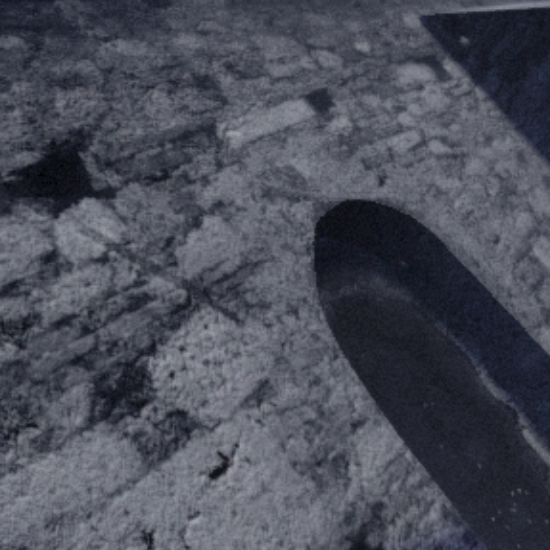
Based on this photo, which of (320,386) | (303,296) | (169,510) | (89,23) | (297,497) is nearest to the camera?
(169,510)

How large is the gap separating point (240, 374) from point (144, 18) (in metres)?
1.60

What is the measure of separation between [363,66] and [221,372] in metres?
1.98

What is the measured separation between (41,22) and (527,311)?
2.33 metres

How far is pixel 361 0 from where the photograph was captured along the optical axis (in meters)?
3.51

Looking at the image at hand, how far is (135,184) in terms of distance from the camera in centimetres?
211

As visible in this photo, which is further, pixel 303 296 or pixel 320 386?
pixel 303 296

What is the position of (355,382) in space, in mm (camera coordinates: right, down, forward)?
(278, 354, 2094)

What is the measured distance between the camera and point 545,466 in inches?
107

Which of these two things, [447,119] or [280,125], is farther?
[447,119]

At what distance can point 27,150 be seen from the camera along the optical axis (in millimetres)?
2001

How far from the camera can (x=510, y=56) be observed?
3426mm

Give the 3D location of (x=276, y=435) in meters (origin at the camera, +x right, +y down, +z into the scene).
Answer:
(0.01, 0.47, 1.88)

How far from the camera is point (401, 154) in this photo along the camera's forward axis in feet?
9.47

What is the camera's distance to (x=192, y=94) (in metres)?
2.46

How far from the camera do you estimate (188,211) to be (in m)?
2.15

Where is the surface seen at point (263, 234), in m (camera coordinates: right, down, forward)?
(-0.04, -0.15, 2.25)

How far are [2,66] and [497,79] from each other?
2.72 meters

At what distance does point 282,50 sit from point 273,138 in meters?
0.63

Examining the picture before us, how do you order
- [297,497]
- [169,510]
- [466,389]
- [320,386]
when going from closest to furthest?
[169,510] < [297,497] < [320,386] < [466,389]

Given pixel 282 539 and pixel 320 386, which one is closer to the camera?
pixel 282 539

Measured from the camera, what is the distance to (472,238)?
9.15 ft

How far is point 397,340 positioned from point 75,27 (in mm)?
1840
